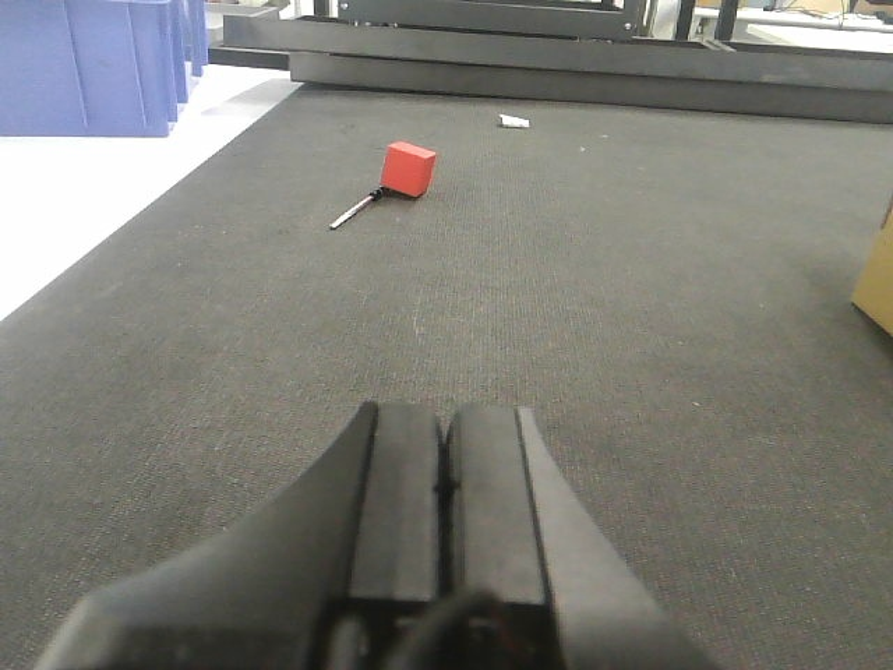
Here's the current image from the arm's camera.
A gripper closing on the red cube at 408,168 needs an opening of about 4 cm.
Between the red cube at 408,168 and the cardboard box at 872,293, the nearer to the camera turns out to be the cardboard box.
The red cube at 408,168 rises 4 cm from the table.
